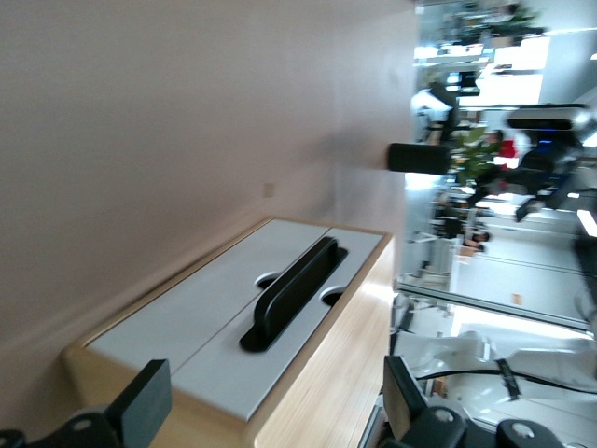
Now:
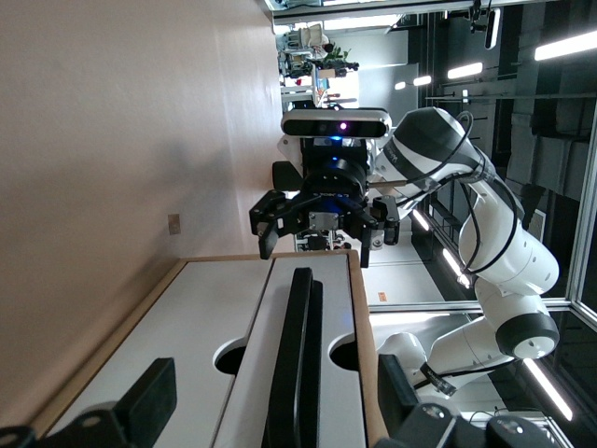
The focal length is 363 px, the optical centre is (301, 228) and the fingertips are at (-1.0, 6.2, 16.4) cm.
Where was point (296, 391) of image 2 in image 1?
[274, 299]
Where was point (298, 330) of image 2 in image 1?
[297, 270]
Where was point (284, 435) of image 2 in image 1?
[259, 318]
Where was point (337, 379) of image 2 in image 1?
[315, 308]
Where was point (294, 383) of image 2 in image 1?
[275, 295]
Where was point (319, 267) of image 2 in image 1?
[354, 240]
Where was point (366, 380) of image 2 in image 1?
[330, 313]
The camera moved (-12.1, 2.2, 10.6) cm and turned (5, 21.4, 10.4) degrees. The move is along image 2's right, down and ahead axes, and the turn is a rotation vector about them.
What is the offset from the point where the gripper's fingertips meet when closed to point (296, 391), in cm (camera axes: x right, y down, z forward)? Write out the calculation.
Match in image 1: (274, 299)
Lens distortion: small
With the camera's turn undone = (274, 299) rotated by (-5, -21.4, -10.4) degrees = (144, 359)
Disparity in x = 144 − 296 = -152 px
Pixels from centre = 144 − 301 = -157 px
Depth = (focal length × move right − pixels from centre × move ahead) / disparity = (363 × (-12.1) − (-157) × 10.6) / (-152) = (-4392.3 − (-1664.2)) / (-152) = -2728.1 / (-152) = 17.9 cm
Right of the camera = (x − centre x) × depth / focal length = (296 − 301) × 17.9 / 363 = -0.2 cm
Down from the camera = (y − centre y) × depth / focal length = (391 − 228) × 17.9 / 363 = 8.0 cm
From the fingertips = (right, down, depth) − fingertips = (-0.2, 8.0, 17.9) − (-1.0, 6.2, 16.4) = (0.8, 1.8, 1.5) cm
Would closing now pinch that exact spot? no
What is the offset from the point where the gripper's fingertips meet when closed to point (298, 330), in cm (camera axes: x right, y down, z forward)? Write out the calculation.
Match in image 1: (297, 270)
Lens distortion: small
With the camera's turn undone = (297, 270) rotated by (-5, -21.4, -10.4) degrees = (166, 320)
Disparity in x = 166 − 298 = -132 px
Pixels from centre = 166 − 301 = -135 px
Depth = (focal length × move right − pixels from centre × move ahead) / disparity = (363 × (-12.1) − (-135) × 10.6) / (-132) = (-4392.3 − (-1431)) / (-132) = -2961.3 / (-132) = 22.4 cm
Right of the camera = (x − centre x) × depth / focal length = (298 − 301) × 22.4 / 363 = -0.2 cm
Down from the camera = (y − centre y) × depth / focal length = (330 − 228) × 22.4 / 363 = 6.3 cm
From the fingertips = (right, down, depth) − fingertips = (-0.2, 6.3, 22.4) − (-1.0, 6.2, 16.4) = (0.8, 0.1, 6.0) cm
Would closing now pinch that exact spot? no
